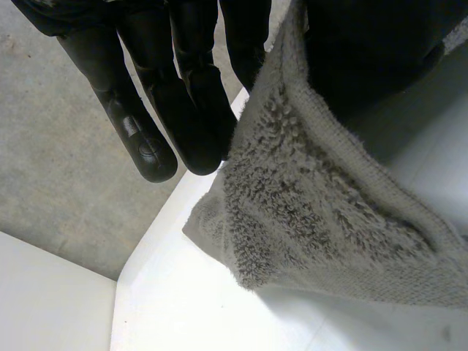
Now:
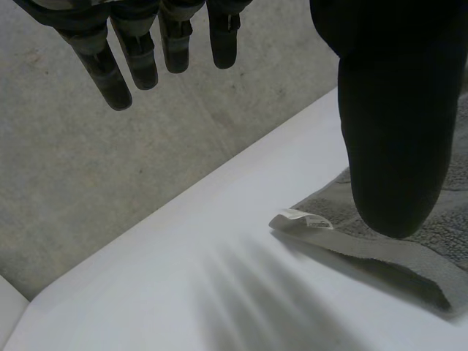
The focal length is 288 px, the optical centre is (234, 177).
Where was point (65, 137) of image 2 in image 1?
[78, 118]
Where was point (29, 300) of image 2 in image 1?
[116, 280]
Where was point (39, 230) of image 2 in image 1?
[94, 216]
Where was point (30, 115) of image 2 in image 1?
[35, 108]
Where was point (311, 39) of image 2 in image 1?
out of view
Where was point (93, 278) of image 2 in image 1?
[163, 238]
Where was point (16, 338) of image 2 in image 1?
[119, 309]
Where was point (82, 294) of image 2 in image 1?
[159, 254]
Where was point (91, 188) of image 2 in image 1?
[123, 159]
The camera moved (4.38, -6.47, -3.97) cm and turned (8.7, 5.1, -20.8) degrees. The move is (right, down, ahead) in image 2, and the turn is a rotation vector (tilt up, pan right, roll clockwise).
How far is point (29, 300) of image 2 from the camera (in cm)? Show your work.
Match in image 1: (116, 280)
Lens distortion: small
Corrected for the turn = (116, 280) rotated by (-8.7, -5.1, 20.8) degrees = (36, 277)
Shift in y = 277 − 300 = -23 px
Pixels from centre = 277 − 177 = 100 px
Depth = (focal length × move down − pixels from centre × move ahead) / shift = (288 × (-6.47) − 100 × (-3.97)) / (-23) = (-1863.36 − (-397)) / (-23) = -1466.36 / (-23) = 63.8 cm
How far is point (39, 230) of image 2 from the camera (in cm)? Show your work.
Match in image 1: (94, 216)
Lens distortion: small
Corrected for the turn = (94, 216) rotated by (-8.7, -5.1, 20.8) degrees = (45, 202)
Shift in y = 202 − 230 = -28 px
Pixels from centre = 202 − 177 = 25 px
Depth = (focal length × move down − pixels from centre × move ahead) / shift = (288 × (-6.47) − 25 × (-3.97)) / (-28) = (-1863.36 − (-99.25)) / (-28) = -1764.11 / (-28) = 63.0 cm
